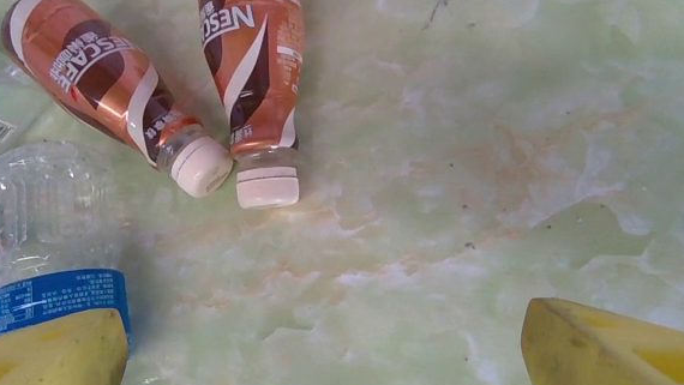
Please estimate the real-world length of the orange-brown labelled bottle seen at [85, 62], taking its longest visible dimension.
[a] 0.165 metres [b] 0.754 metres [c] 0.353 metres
[a]
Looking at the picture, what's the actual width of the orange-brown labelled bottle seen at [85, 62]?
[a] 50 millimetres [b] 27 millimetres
[a]
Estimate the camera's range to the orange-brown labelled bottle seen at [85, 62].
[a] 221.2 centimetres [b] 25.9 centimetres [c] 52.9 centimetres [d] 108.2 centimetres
[b]
